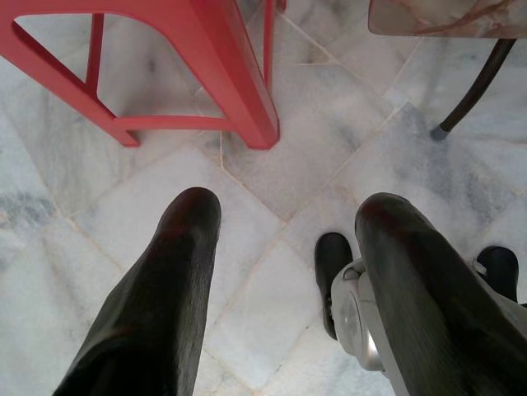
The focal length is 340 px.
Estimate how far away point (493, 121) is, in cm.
63.7
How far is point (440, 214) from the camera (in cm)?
63.6
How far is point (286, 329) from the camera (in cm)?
64.3
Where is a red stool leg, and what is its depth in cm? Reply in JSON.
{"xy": [22, 49], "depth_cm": 38.6}
